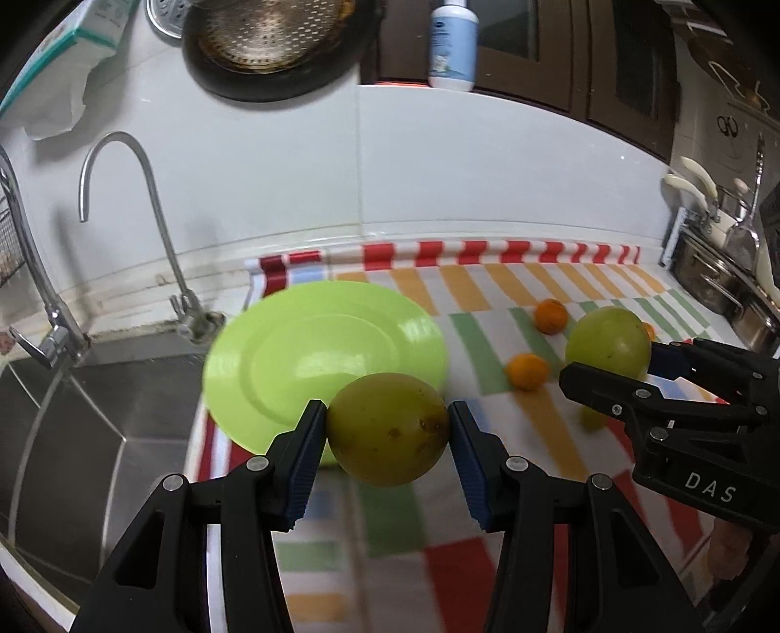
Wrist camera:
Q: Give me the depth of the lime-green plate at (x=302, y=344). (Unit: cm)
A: About 28.5 cm from the camera.
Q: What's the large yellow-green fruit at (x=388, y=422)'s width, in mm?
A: That'd be about 45 mm.
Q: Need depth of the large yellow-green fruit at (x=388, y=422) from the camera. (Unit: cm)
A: Close to 9.5 cm.
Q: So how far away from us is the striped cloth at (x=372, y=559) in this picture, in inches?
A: Close to 5.7 in.
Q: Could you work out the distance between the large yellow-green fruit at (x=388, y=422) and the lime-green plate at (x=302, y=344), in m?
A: approx 0.208 m
